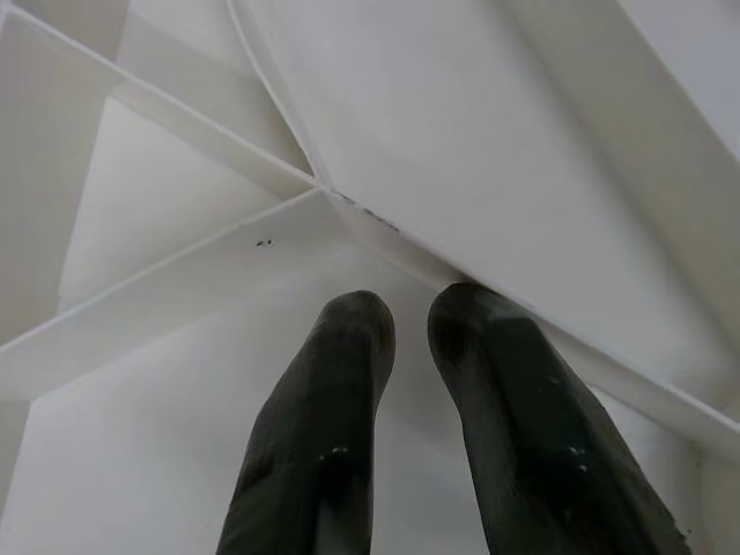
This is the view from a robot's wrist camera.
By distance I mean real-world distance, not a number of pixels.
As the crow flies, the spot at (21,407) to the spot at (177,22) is 0.13 m.
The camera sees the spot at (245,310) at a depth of 0.12 m.
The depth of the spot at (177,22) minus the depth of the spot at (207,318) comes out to 0.03 m.
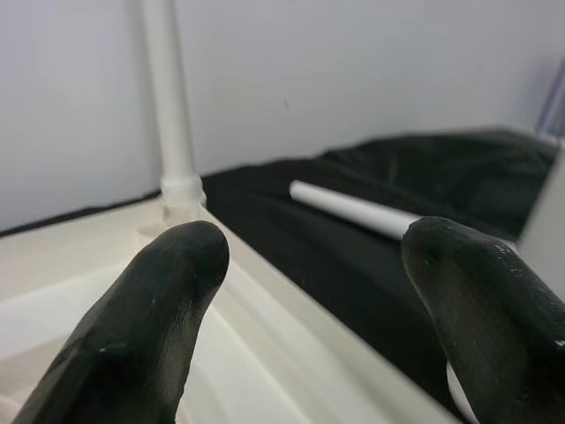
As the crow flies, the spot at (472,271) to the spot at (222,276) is 0.06 m.
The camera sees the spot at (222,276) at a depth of 0.09 m.
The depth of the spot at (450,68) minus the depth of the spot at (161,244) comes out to 0.77 m.
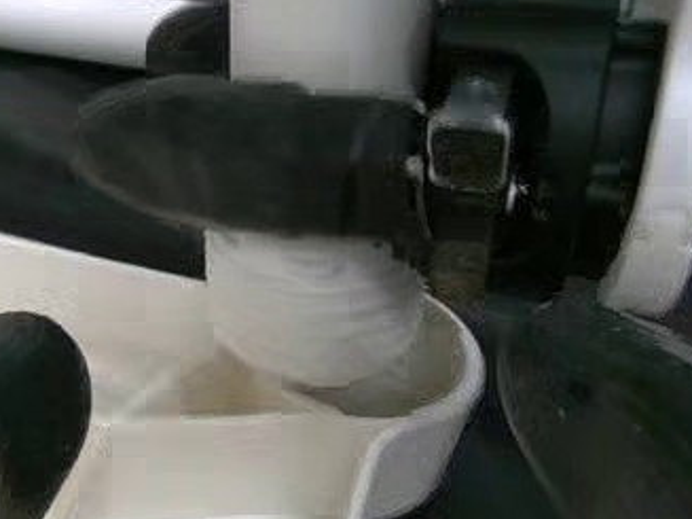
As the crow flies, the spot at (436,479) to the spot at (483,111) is 0.10 m.
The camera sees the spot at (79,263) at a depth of 0.21 m.
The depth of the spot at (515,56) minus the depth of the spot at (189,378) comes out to -0.06 m.
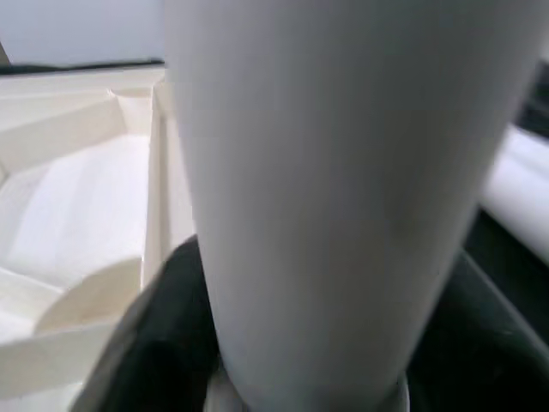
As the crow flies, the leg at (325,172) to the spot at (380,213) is 0.01 m.
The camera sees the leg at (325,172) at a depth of 0.05 m.
